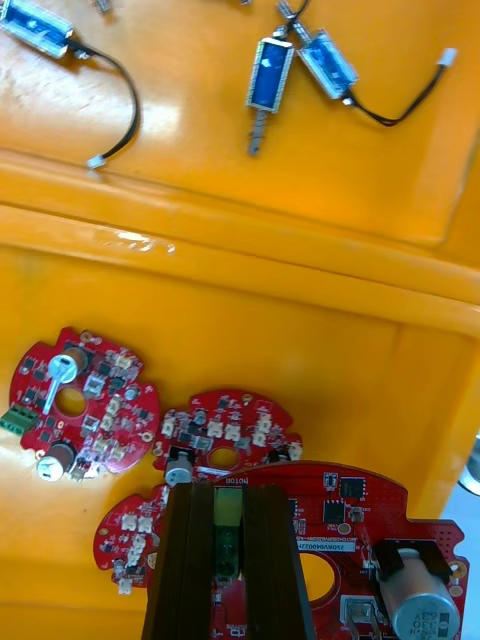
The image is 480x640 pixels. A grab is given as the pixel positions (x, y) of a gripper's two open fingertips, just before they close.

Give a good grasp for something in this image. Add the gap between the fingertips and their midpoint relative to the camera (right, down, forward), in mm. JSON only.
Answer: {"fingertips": [[224, 93], [296, 113]], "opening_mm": 38, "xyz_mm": [16, -106, 200]}

